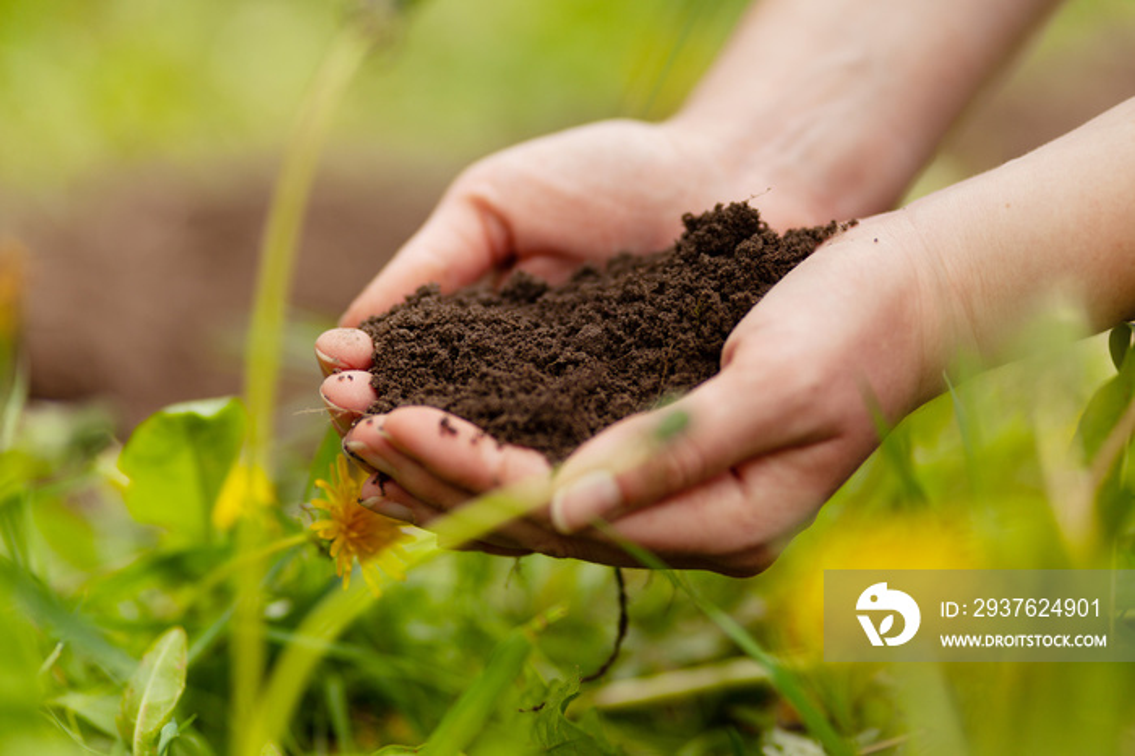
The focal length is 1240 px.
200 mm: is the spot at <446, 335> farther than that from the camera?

yes

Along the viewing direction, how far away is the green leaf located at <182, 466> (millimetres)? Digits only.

358

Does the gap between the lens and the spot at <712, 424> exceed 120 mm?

yes

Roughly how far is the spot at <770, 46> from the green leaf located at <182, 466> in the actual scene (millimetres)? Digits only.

248

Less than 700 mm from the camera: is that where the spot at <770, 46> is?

yes

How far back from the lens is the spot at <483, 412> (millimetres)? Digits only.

306

